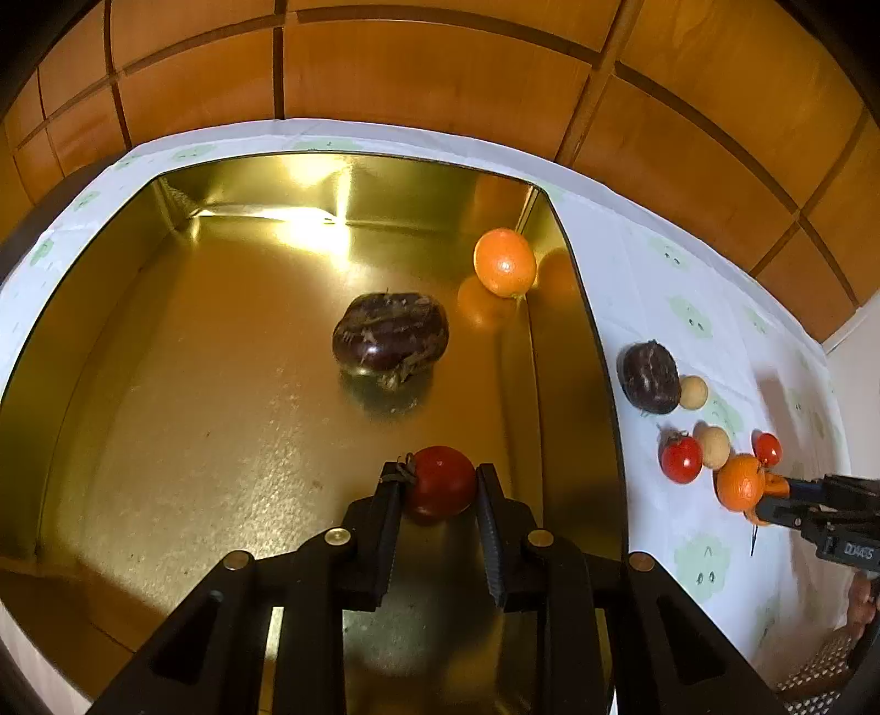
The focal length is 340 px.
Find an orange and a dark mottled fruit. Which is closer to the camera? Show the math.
Orange: at (505, 267), depth ≈ 16.8 cm
Dark mottled fruit: at (389, 336), depth ≈ 11.8 cm
Comparison: 11.8 < 16.8
Closer: dark mottled fruit
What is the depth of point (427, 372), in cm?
16.0
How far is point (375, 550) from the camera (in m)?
0.07
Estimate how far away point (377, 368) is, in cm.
11.9
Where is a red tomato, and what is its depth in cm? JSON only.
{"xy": [682, 452], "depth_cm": 14.6}
